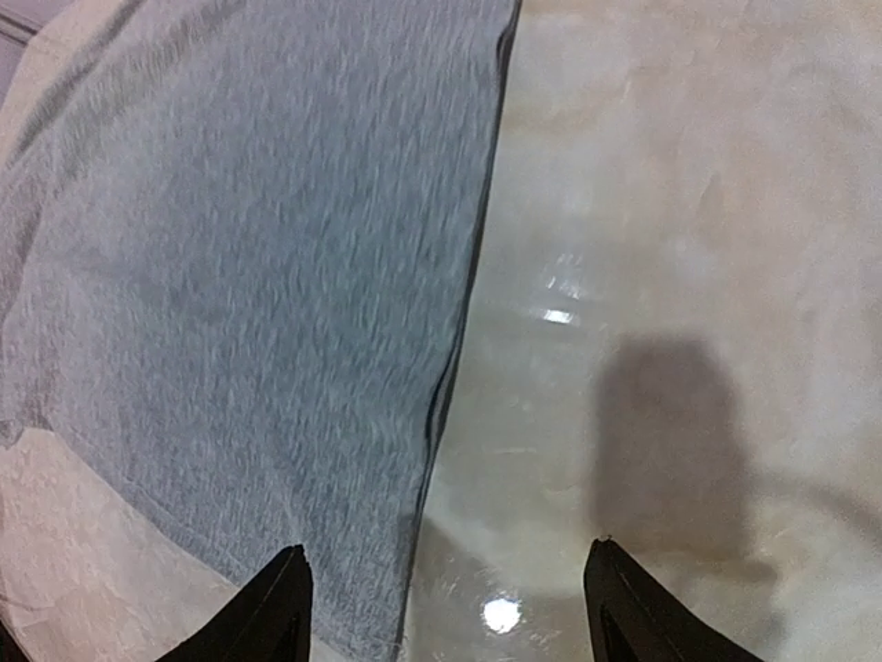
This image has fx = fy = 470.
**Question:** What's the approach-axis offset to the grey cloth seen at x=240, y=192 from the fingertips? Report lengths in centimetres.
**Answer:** Around 12.3 centimetres.

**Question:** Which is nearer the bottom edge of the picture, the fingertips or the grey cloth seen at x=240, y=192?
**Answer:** The fingertips.

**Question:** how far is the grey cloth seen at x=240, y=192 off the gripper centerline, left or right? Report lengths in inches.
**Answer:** 3.3 inches to the left.

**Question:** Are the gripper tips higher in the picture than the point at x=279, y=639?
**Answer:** Yes.

